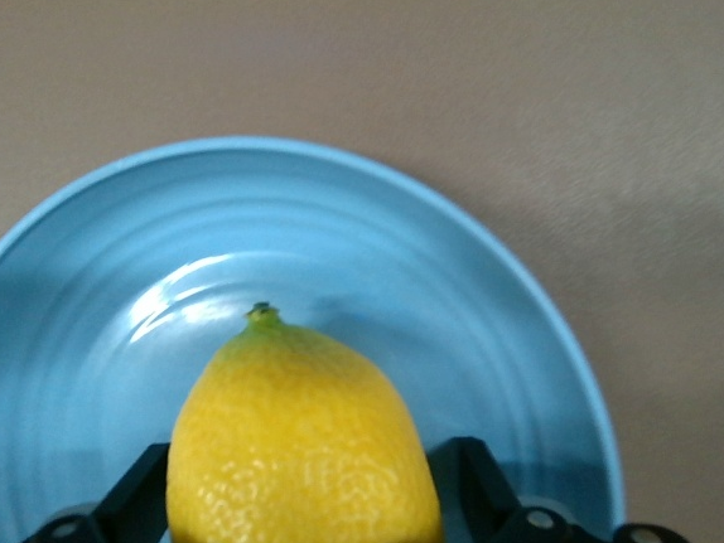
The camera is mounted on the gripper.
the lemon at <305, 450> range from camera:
4.0 inches
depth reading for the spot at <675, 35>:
5.3 inches
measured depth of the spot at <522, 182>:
5.6 inches
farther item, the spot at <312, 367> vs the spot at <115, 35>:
The spot at <115, 35>
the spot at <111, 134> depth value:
6.2 inches
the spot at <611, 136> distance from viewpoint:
5.5 inches
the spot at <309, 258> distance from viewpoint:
5.8 inches
